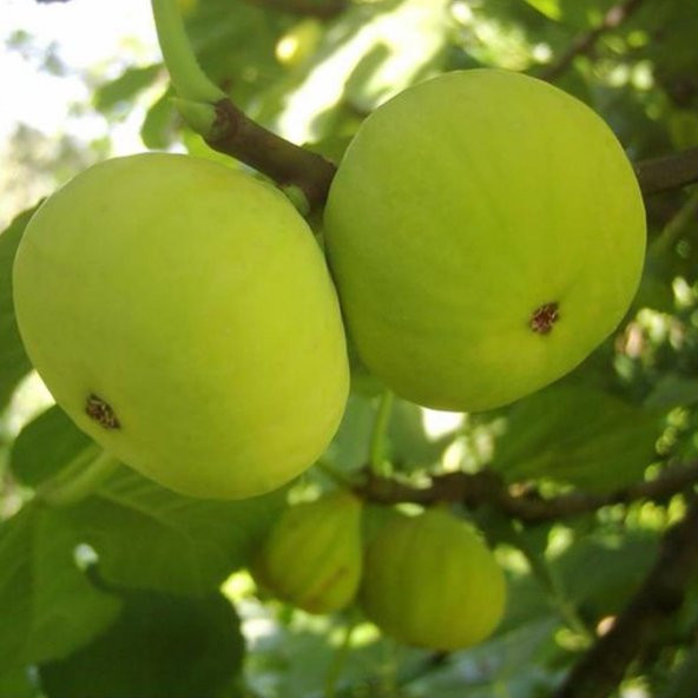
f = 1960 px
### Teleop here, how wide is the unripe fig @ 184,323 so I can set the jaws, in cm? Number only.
4.9

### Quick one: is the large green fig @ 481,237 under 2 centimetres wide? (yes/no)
no

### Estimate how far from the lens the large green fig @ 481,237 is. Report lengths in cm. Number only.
26.5

